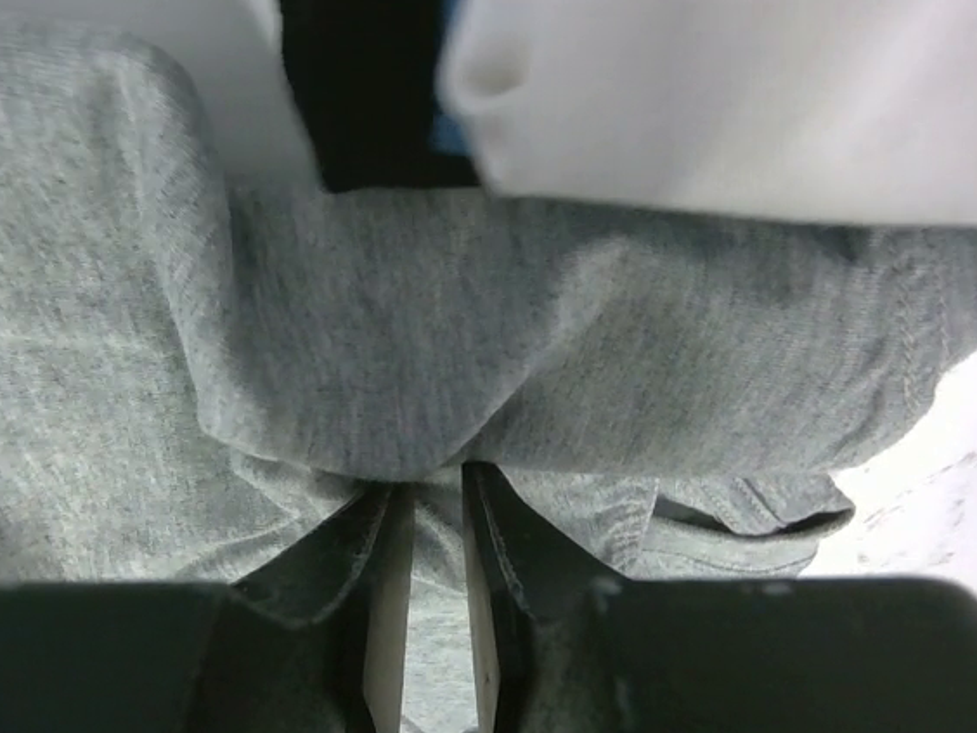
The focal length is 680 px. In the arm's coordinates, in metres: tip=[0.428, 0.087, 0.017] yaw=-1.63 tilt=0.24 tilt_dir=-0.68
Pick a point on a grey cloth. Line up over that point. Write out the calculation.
Grey cloth: at (156, 364)
Going straight down, the gripper lands at: (434, 460)
Gap right in the image: about -0.050 m
Gap up in the image: about 0.034 m
Image right, in the arm's axes = (cos(yaw), sin(yaw)) = (cos(-1.63), sin(-1.63)) = (-0.059, -0.998)
Image up, in the arm's axes = (-sin(yaw), cos(yaw)) = (0.998, -0.059)
Move = gap right * image right + gap up * image up = -0.050 * (-0.059, -0.998) + 0.034 * (0.998, -0.059) = (0.037, 0.048) m
New position = tip + move = (0.428, 0.087) + (0.037, 0.048) = (0.465, 0.135) m
Length of the move = sqrt(0.037^2 + 0.048^2) = 0.061 m
Already lined up (within 0.02 m)? 0.061 >= 0.02, so no
